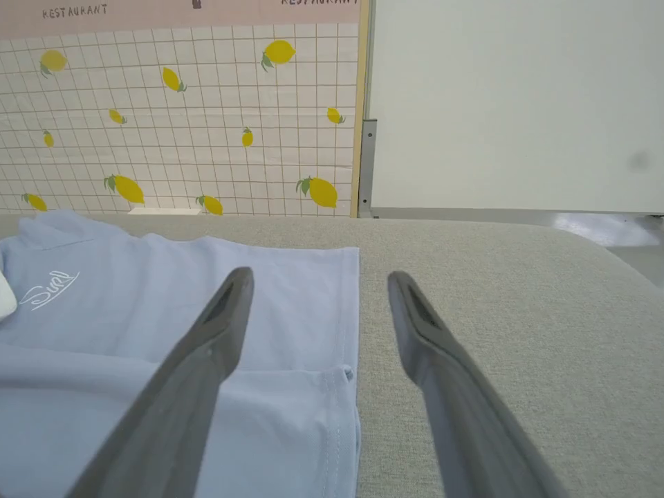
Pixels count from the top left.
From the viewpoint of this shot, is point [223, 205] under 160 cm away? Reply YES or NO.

YES

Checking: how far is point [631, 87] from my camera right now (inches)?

39.3 in

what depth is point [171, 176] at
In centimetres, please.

98.1 cm

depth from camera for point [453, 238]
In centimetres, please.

44.3 cm

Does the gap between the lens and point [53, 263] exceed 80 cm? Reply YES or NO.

NO

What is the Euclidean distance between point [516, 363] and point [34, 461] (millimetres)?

333 mm

